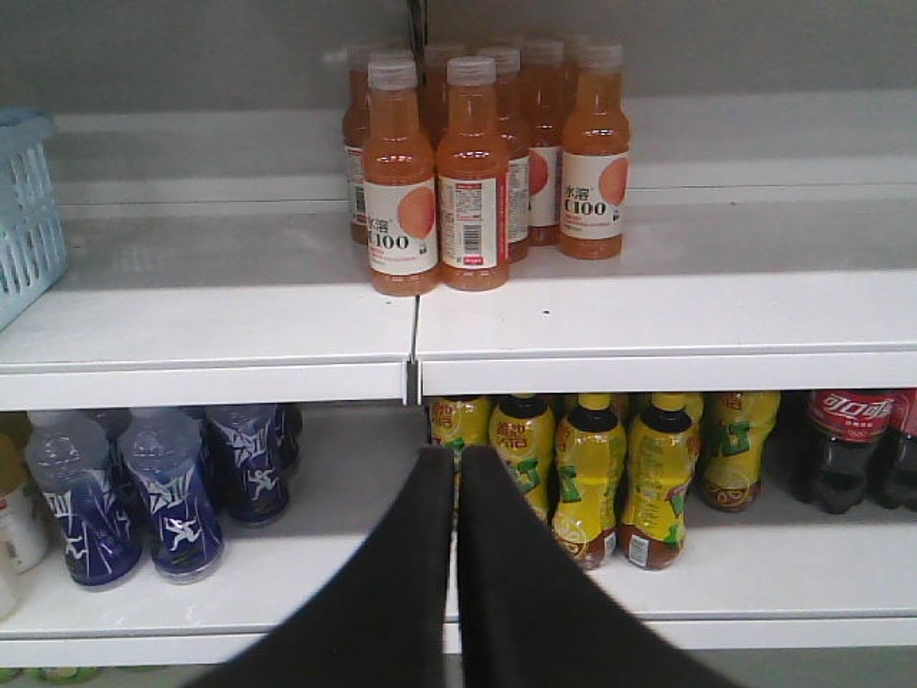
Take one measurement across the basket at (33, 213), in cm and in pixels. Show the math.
Physical size ≈ 16.7 cm
Opposite edges: (33, 111), (33, 300)
Size in pixels = 300 − 111 = 189 px
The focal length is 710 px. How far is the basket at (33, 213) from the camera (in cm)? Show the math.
Distance = focal length × physical size ÷ size in pixels = 710 × 16.7 ÷ 189 = 62.7 cm
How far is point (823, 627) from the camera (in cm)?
67.7
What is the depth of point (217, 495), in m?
0.770
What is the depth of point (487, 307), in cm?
61.8
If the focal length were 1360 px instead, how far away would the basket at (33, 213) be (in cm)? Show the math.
Distance = focal length × physical size ÷ size in pixels = 1360 × 16.7 ÷ 189 = 120.2 cm
